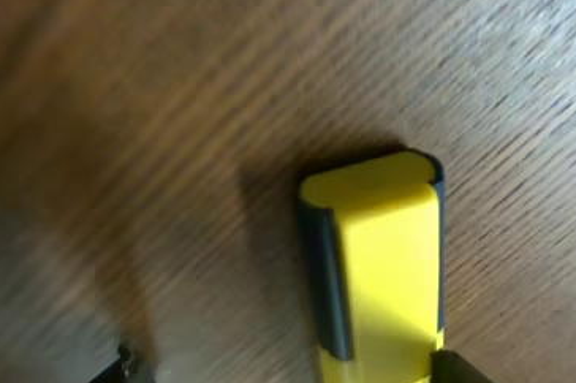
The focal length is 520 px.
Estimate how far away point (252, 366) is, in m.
0.106
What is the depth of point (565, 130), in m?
0.094
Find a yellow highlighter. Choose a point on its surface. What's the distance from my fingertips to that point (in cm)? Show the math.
Where the fingertips would meet: at (291, 377), depth ≈ 9.5 cm
Yellow highlighter: at (369, 203), depth ≈ 7.5 cm
Ahead = object depth − fingertip depth = 7.5 − 9.5 = -2.0 cm
Right of the fingertips ≈ 1.1 cm
Down from the fingertips ≈ -3.3 cm
Distance = √(ahead² + right² + down²) = √((-2.0)² + 1.1² + (-3.3)²) = 4.0 cm
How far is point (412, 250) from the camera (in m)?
0.079
